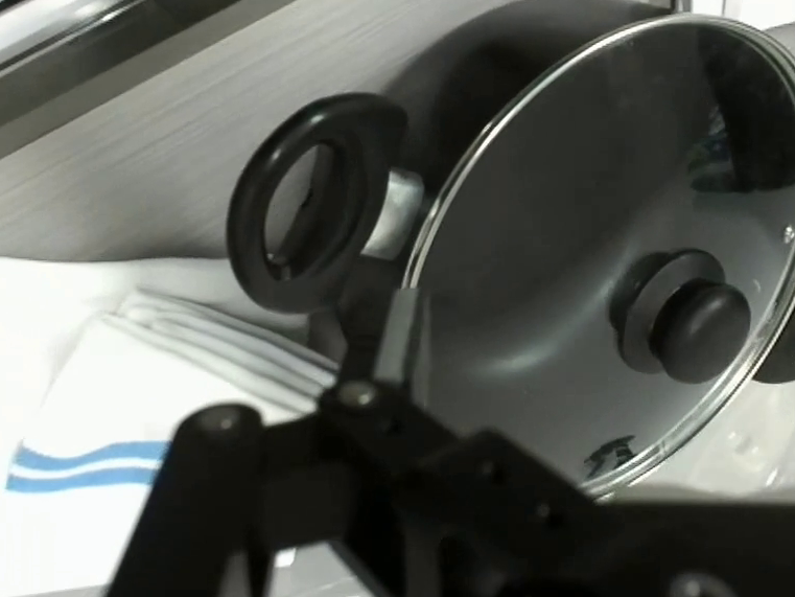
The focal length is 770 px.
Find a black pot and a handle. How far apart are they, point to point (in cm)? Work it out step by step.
Black pot: at (604, 121), depth ≈ 31.0 cm
Handle: at (349, 123), depth ≈ 25.0 cm
Gap in the image plane ≈ 9.2 cm
Depth gap = 31.0 - 25.0 = 6.0 cm
Distance = √(gap in the image plane² + depth gap²) = √(9.2² + 6.0²) = 11.0 cm
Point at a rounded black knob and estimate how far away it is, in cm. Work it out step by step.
Pixel: (702, 325)
Edges: (676, 379), (723, 284)
Size in the image = √((723 - 676)² + (379 - 284)²) = 106 px
Actual size ≈ 4.8 cm
Depth = focal length · actual size / size in the image = 770 · 4.8 / 106 = 34.9 cm
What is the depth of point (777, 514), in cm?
8.9
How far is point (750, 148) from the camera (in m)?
0.350
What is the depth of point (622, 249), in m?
0.342
